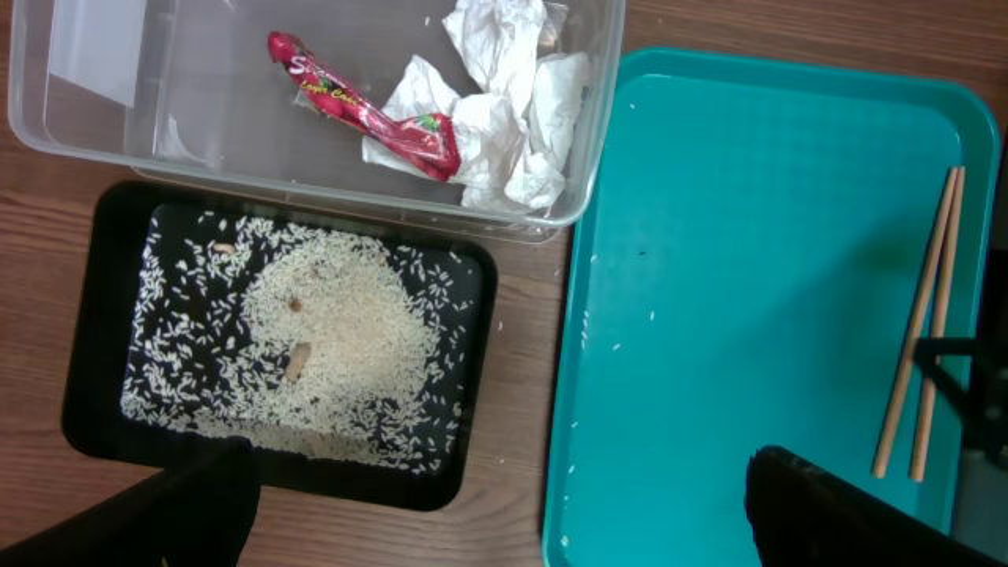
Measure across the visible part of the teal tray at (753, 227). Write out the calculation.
Actual size ≈ 25.9 cm
Opposite edges: (568, 302), (899, 342)
Apparent size = √((899 − 568)² + (342 − 302)²) = 333 px
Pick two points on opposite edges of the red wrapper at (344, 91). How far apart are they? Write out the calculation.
Actual size ≈ 13.4 cm
Opposite edges: (270, 48), (461, 159)
Apparent size = √((461 − 270)² + (159 − 48)²) = 221 px
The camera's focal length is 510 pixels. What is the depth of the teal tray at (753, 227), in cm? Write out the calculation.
Depth = focal length × actual size / apparent size = 510 × 25.9 / 333 = 39.7 cm
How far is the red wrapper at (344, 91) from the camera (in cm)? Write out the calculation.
Depth = focal length × actual size / apparent size = 510 × 13.4 / 221 = 30.9 cm
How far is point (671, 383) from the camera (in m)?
0.385
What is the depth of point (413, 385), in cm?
37.9
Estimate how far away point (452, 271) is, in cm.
37.9
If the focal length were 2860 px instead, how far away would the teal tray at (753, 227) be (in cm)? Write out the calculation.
Depth = focal length × actual size / apparent size = 2860 × 25.9 / 333 = 222.4 cm
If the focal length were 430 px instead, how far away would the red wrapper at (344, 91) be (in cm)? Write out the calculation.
Depth = focal length × actual size / apparent size = 430 × 13.4 / 221 = 26.1 cm
